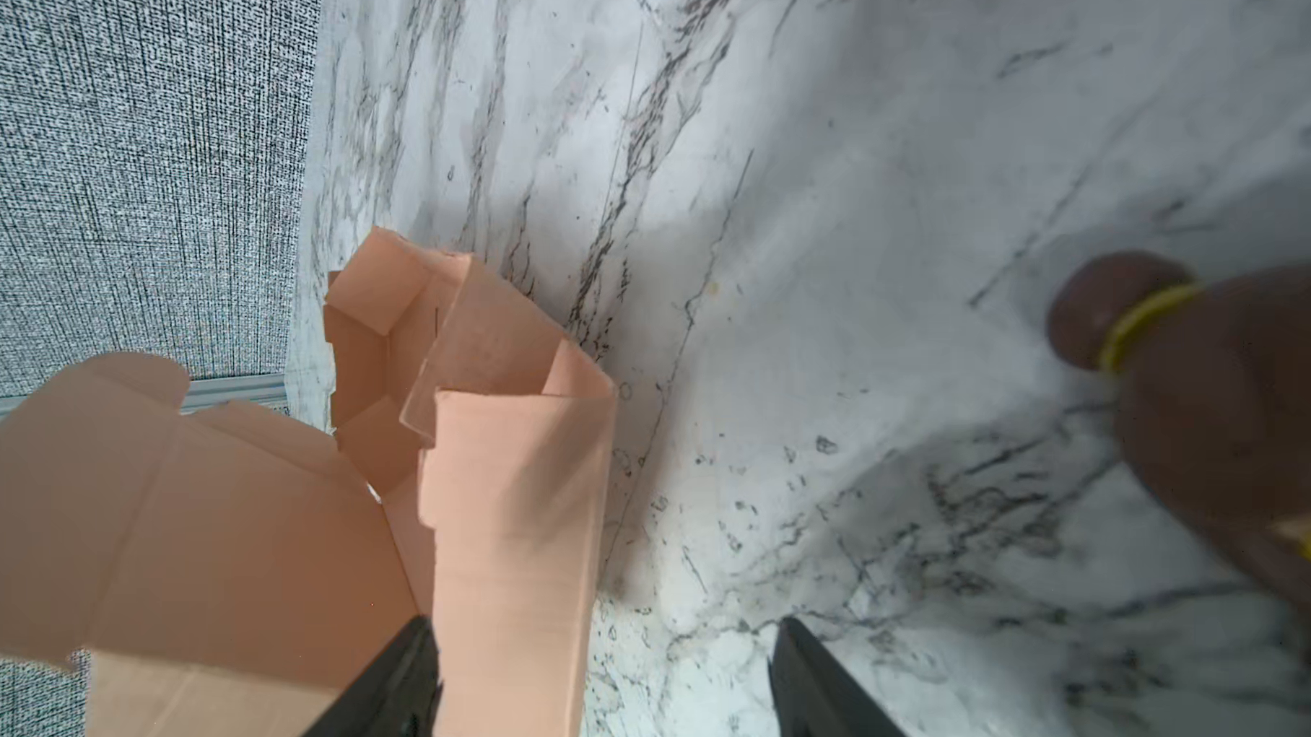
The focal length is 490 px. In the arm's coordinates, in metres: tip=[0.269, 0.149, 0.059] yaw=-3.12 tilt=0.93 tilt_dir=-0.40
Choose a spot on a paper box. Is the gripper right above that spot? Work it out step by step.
Paper box: pixel (197, 545)
Spot straight below the gripper: (767, 564)
Offset right in the picture ≈ -0.127 m
Offset up in the picture ≈ -0.008 m (measured parallel to the ground, though from here the point appears above the landing spot)
Picture right, in the arm's axes = (cos(yaw), sin(yaw)) = (cos(-3.12), sin(-3.12)) = (-1.000, -0.022)
Picture up, in the arm's axes = (-sin(yaw), cos(yaw)) = (0.022, -1.000)
Move = offset right × picture right + offset up × picture up = -0.127 × (-1.000, -0.022) + (-0.008) × (0.022, -1.000) = (0.127, 0.011) m
Goal = tip + move = (0.269, 0.149) + (0.127, 0.011) = (0.396, 0.160) m
Distance to move = √(0.127² + 0.011²) = 0.127 m
Lined up (within 0.02 m)? 0.127 ≥ 0.02, so no
